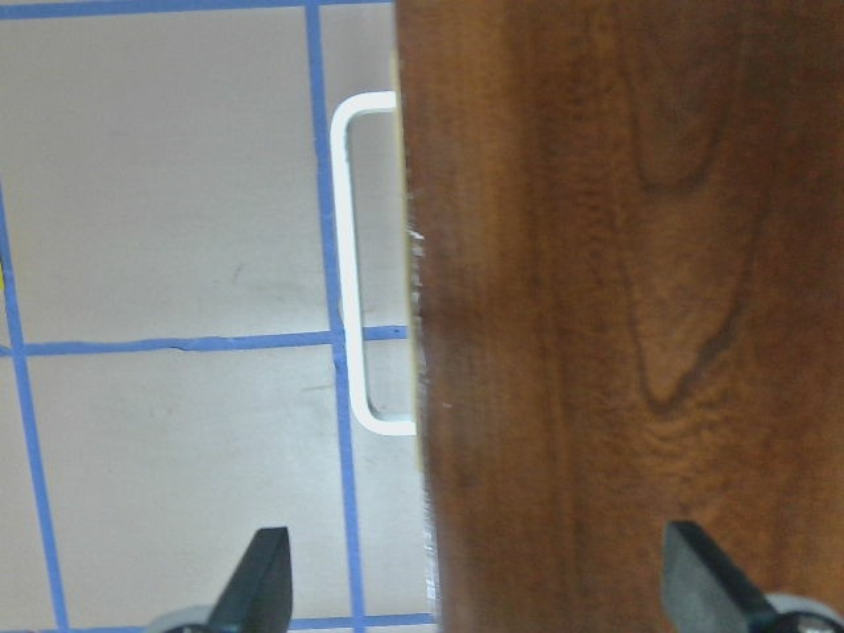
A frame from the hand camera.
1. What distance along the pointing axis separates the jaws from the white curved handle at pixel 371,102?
29.9 centimeters.
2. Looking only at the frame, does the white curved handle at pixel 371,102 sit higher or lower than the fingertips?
Higher.
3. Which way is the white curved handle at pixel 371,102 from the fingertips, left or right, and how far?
Left by 5.4 centimeters.
